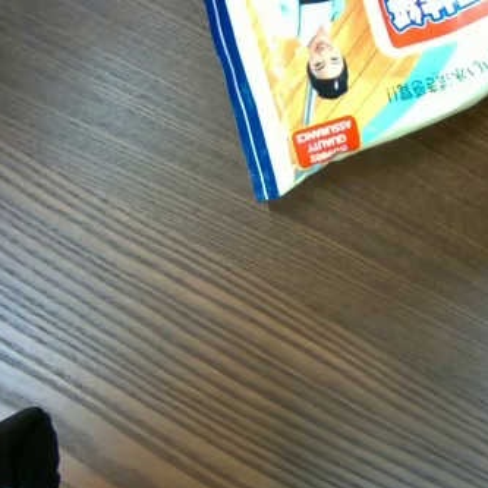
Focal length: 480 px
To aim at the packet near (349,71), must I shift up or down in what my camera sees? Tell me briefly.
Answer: Up, in the image.
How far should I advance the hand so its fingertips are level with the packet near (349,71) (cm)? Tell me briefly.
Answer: That'd be 14.5 cm.
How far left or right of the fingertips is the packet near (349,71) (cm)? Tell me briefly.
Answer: Best guess: 2.4 cm right.
